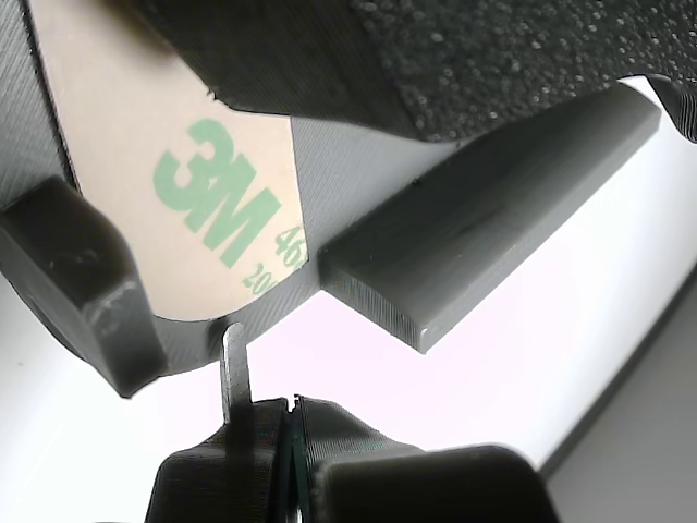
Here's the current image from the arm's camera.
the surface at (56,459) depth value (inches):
6.7
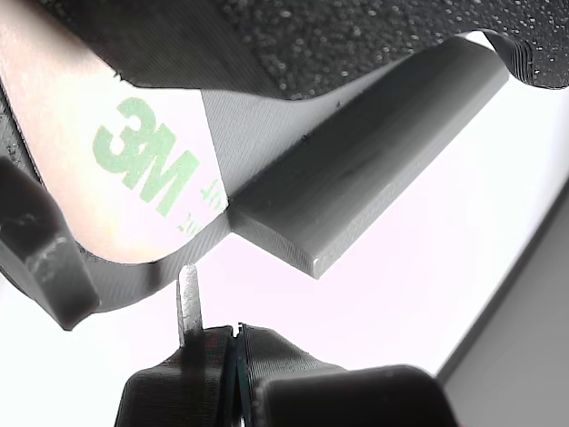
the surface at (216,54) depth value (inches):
2.4
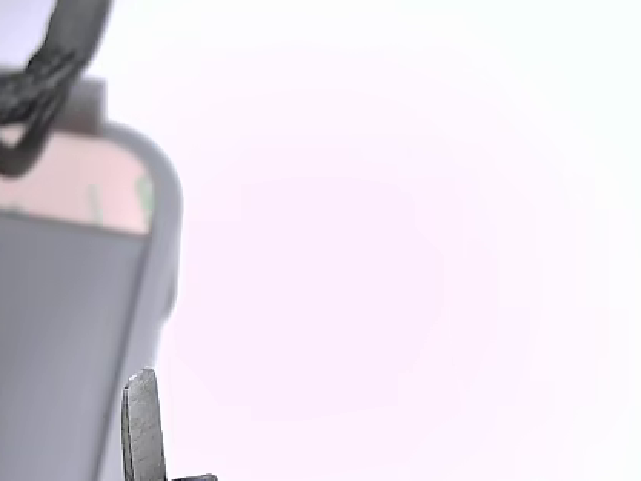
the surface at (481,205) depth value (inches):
16.0
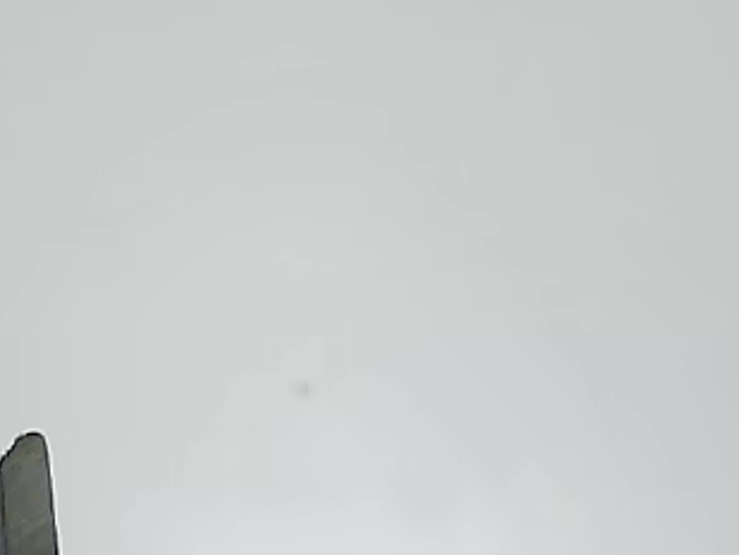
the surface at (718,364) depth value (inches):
11.9
